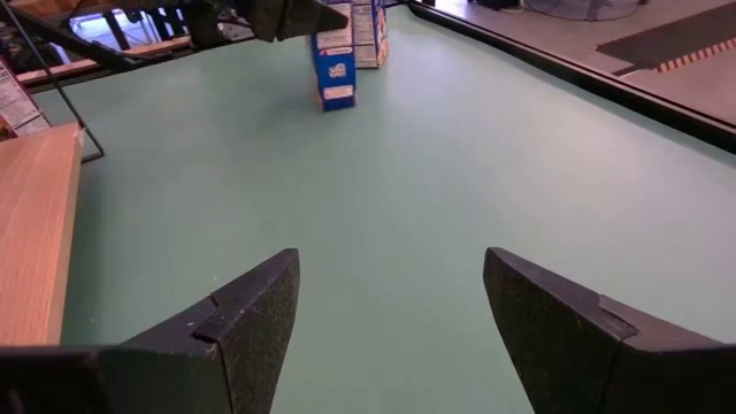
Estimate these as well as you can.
Is the box near (330, 44) right of the gripper or left of it?
left

How far in front of the end effector tip, along its axis, is the box near (330, 44)?
34.8 cm

Looking at the wrist camera feed, what's the up/down separation between the box near (330, 44) and the gripper's pointing line?
up by 7.5 cm

